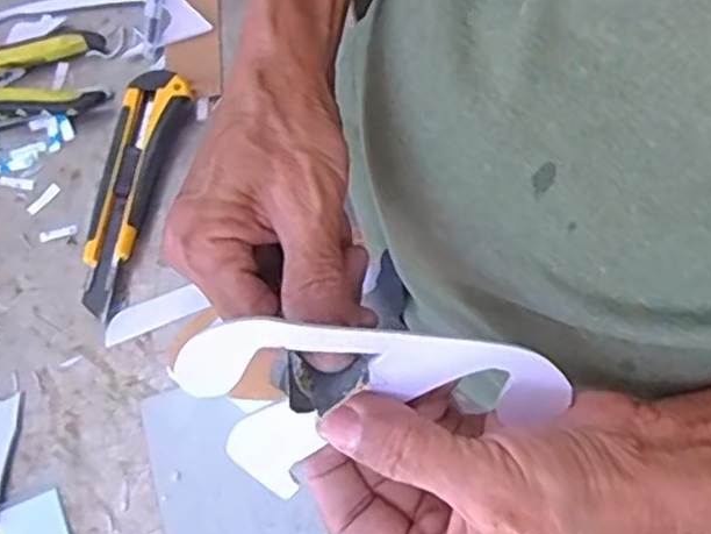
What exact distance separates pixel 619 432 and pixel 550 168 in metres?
0.09

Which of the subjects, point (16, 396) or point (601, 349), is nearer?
point (601, 349)

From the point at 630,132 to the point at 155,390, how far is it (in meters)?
0.33

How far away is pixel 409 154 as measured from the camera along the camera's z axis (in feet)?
1.00

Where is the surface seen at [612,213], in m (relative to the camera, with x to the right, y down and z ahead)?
(0.083, -0.017, 0.258)

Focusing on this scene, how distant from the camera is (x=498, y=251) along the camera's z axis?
28.8cm

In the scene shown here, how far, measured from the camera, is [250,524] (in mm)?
455

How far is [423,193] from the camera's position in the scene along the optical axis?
1.000 ft

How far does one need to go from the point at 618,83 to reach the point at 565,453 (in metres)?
0.12

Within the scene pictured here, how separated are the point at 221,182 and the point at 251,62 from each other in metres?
0.05

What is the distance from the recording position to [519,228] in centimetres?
28.0

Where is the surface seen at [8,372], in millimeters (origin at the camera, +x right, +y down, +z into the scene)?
(-215, 65, 491)

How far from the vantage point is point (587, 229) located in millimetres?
264

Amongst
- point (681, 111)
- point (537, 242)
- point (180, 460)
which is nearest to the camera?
point (681, 111)

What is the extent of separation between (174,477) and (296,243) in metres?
0.24

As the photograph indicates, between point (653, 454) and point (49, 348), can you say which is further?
point (49, 348)

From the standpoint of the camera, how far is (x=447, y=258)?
12.30 inches

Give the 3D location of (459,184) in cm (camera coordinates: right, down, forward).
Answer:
(3.8, -3.0, 28.9)

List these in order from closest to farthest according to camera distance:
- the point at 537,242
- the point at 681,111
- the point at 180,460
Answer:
the point at 681,111, the point at 537,242, the point at 180,460

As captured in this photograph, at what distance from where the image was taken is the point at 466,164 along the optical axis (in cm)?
28.4

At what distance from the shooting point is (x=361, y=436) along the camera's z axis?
0.880 ft

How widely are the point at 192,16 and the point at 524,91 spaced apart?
1.185 ft

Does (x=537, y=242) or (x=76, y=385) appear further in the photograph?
(x=76, y=385)
